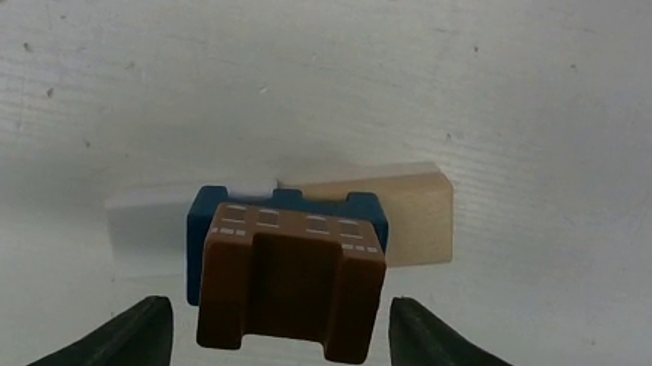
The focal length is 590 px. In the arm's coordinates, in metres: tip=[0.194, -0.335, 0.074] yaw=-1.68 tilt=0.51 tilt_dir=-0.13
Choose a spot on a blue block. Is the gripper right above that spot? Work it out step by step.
Blue block: pixel (361, 204)
Spot straight below the gripper: (274, 330)
Gap right in the image ≈ 0.027 m
Gap up in the image ≈ 0.021 m
Image right, in the arm's axes = (cos(yaw), sin(yaw)) = (cos(-1.68), sin(-1.68)) = (-0.109, -0.994)
Image up, in the arm's axes = (-sin(yaw), cos(yaw)) = (0.994, -0.109)
Move = gap right × image right + gap up × image up = 0.027 × (-0.109, -0.994) + 0.021 × (0.994, -0.109) = (0.018, -0.029) m
Target = tip + move = (0.194, -0.335) + (0.018, -0.029) = (0.212, -0.364) m
Length of the move = √(0.018² + (-0.029)²) = 0.034 m
Lined up (within 0.02 m)? 0.034 ≥ 0.02, so no
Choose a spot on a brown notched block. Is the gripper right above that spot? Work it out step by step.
Brown notched block: pixel (291, 275)
Spot straight below the gripper: (274, 330)
Gap right in the image ≈ 0.004 m
Gap up in the image ≈ 0.016 m
Image right, in the arm's axes = (cos(yaw), sin(yaw)) = (cos(-1.68), sin(-1.68)) = (-0.109, -0.994)
Image up, in the arm's axes = (-sin(yaw), cos(yaw)) = (0.994, -0.109)
Move = gap right × image right + gap up × image up = 0.004 × (-0.109, -0.994) + 0.016 × (0.994, -0.109) = (0.015, -0.006) m
Target = tip + move = (0.194, -0.335) + (0.015, -0.006) = (0.209, -0.341) m
Length of the move = √(0.015² + (-0.006)²) = 0.016 m
Lined up (within 0.02 m)? 0.016 < 0.02, so yes
